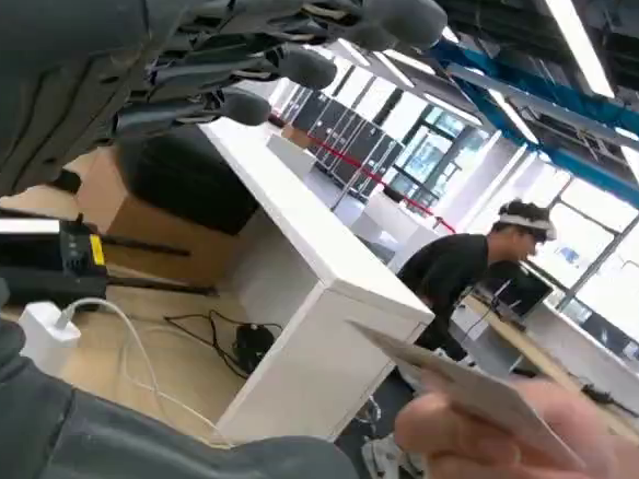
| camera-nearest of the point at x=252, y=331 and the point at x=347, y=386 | The point at x=347, y=386 |
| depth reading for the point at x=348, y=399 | 56.2cm |
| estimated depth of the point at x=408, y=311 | 54.1cm |
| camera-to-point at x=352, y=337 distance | 52.2cm |
